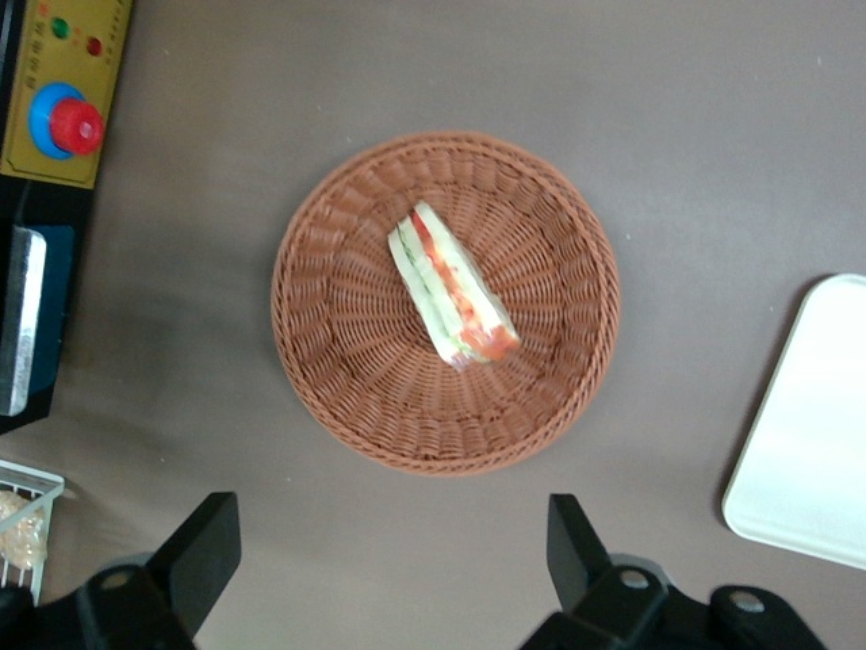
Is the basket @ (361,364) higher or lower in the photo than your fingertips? higher
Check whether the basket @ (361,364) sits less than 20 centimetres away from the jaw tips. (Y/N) N
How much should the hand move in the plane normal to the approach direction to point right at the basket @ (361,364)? 5.7 centimetres left / 3.5 centimetres down
